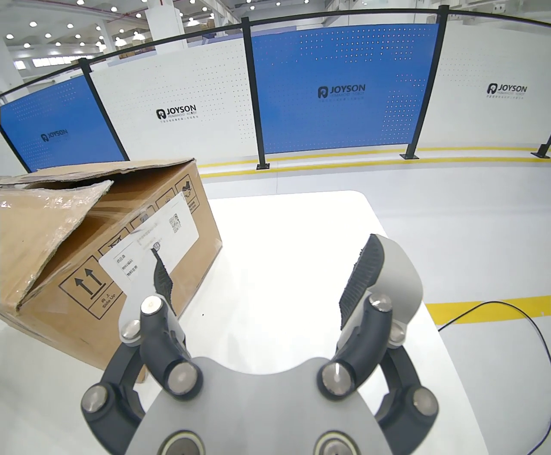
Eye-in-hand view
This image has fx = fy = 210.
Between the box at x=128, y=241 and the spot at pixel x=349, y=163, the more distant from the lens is the spot at pixel x=349, y=163.
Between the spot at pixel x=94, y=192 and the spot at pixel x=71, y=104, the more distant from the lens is the spot at pixel x=71, y=104.
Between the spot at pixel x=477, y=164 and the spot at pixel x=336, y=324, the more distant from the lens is the spot at pixel x=477, y=164.
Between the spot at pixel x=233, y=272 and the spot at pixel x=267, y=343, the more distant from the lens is the spot at pixel x=233, y=272.
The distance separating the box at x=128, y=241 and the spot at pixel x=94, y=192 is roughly 5 cm.
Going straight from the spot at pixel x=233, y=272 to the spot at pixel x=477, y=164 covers 258 cm.
